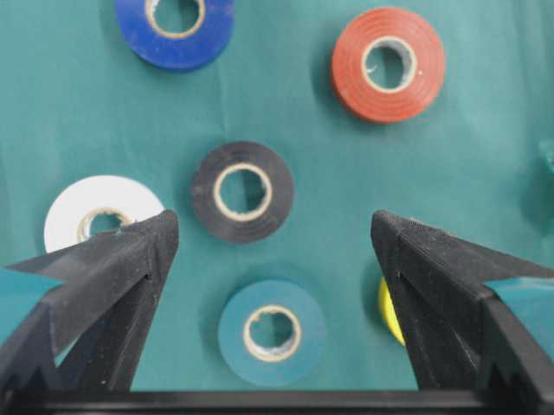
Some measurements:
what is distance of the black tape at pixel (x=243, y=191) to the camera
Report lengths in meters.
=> 0.381 meters
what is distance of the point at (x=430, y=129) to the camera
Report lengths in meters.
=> 0.389 meters
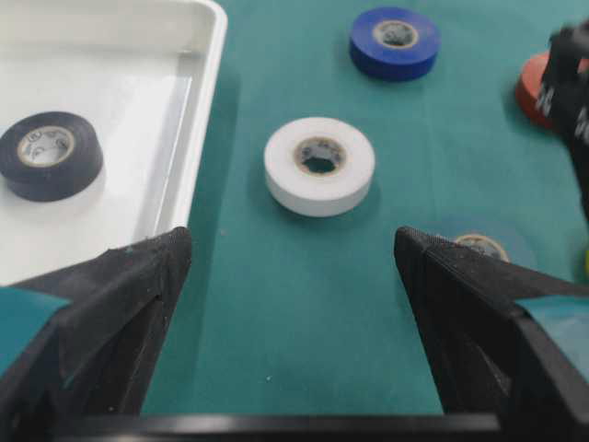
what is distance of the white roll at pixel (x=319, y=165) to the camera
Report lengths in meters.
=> 0.418 meters
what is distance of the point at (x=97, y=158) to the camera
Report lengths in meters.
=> 0.403 meters
